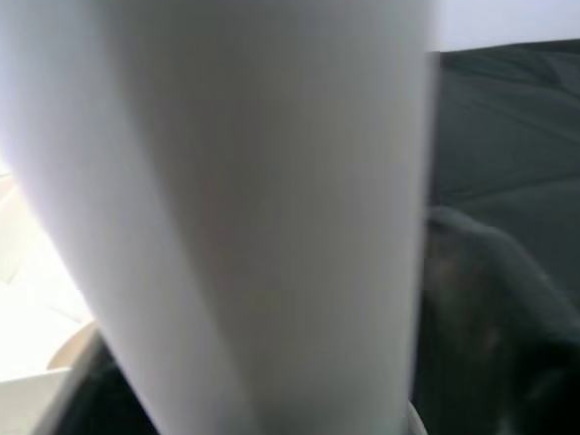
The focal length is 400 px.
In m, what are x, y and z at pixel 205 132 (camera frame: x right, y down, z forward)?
(-0.010, -0.010, 0.049)

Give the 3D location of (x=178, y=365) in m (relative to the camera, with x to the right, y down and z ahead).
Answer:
(-0.018, 0.024, 0.065)

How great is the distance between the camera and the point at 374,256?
61mm

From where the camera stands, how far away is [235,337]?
0.201 ft

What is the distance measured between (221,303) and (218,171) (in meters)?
0.020

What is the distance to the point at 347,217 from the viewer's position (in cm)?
5.7

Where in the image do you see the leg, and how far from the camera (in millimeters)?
(241, 201), 52 millimeters

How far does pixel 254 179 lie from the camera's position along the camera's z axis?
0.051 m

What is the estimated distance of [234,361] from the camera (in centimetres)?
6.3

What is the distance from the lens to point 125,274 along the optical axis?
60 mm

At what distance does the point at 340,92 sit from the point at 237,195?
0.060 feet

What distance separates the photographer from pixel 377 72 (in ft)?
0.169

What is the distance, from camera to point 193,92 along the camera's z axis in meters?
0.047

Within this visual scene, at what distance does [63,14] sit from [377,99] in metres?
0.039

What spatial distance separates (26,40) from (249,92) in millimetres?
27
